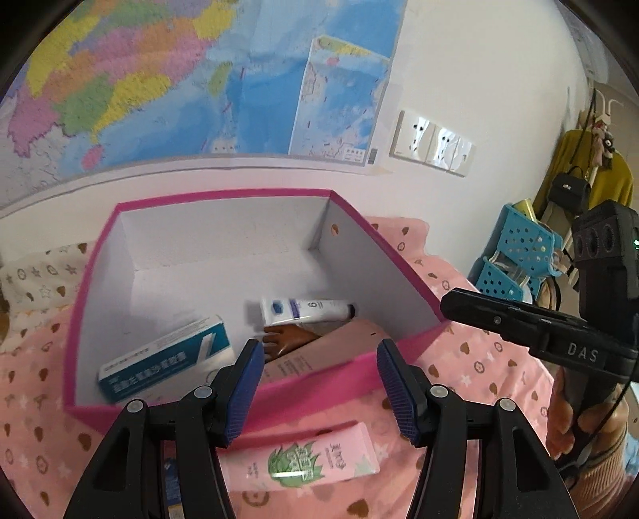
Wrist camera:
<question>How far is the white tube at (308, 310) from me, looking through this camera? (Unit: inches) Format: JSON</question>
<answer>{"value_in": 10.1}</answer>
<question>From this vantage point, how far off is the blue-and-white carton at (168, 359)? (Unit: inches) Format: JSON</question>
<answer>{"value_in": 6.1}</answer>
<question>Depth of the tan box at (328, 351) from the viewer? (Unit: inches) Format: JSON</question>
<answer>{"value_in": 8.5}</answer>
